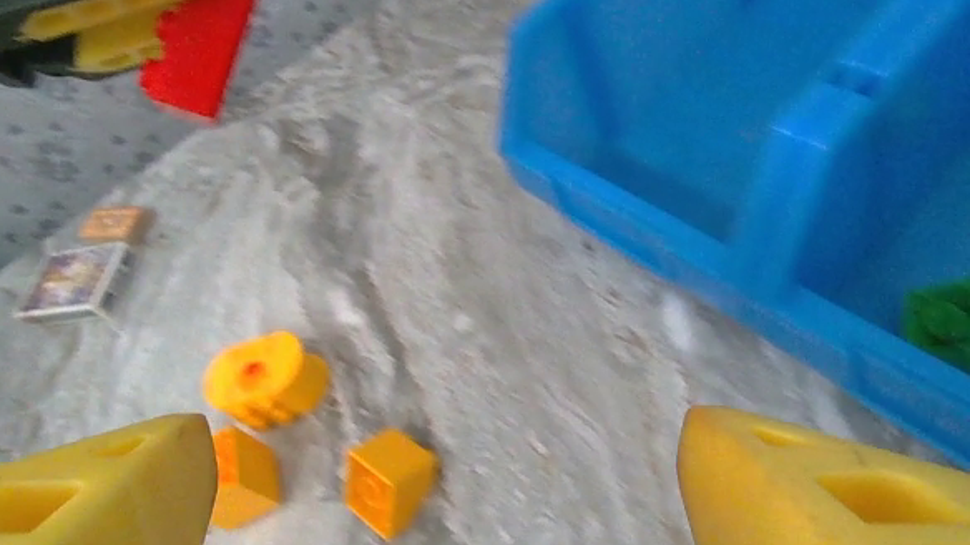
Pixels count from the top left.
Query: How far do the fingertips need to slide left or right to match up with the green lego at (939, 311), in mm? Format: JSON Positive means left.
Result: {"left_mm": -195}
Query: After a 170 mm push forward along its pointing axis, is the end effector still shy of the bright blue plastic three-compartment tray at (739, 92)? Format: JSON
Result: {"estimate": true}
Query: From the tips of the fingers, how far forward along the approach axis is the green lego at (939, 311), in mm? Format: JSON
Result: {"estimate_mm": 139}
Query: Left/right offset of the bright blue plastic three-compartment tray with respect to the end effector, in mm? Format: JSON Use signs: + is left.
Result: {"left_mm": -177}
